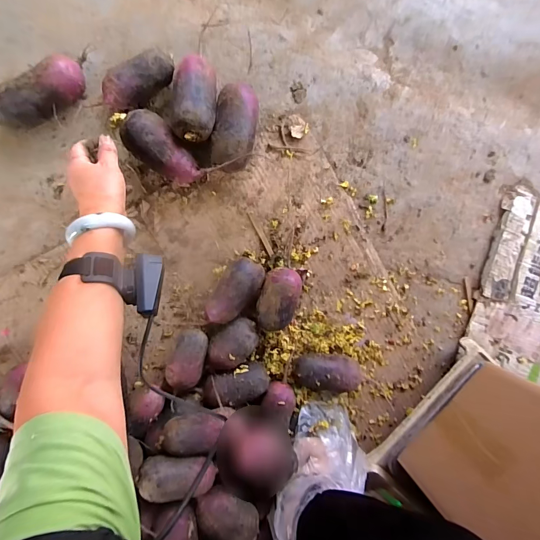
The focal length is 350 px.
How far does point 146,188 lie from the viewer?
0.538 meters

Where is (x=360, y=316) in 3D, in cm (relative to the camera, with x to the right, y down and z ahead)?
(15.5, 8.0, 59.6)

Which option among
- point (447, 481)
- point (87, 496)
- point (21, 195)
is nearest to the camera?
point (87, 496)

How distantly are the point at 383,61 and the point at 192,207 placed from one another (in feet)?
1.319

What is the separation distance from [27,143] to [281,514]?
0.661 m

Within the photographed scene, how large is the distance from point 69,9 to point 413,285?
0.687 metres

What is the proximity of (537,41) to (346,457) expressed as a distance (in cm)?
77.9

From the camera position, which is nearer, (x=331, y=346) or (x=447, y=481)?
(x=447, y=481)

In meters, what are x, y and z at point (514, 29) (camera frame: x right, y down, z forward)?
(0.420, -0.413, 0.599)

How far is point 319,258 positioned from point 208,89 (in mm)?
301

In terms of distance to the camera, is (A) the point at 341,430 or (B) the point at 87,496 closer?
(B) the point at 87,496

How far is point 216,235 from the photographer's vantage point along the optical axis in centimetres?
55.8

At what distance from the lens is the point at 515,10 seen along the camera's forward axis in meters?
0.585

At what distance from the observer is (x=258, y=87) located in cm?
55.1

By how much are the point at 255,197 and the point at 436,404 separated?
0.426 metres

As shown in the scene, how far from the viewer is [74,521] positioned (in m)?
0.197

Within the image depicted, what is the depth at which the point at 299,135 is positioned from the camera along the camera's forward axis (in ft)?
1.820

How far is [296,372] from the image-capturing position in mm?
564

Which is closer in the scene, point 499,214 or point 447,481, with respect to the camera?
point 447,481

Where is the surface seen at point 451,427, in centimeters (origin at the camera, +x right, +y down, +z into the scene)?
(24.9, 21.7, 48.0)

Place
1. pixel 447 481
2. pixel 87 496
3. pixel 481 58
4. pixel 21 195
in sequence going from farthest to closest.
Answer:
pixel 481 58
pixel 21 195
pixel 447 481
pixel 87 496

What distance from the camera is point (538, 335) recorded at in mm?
639

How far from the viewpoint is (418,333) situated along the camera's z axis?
2.016 ft
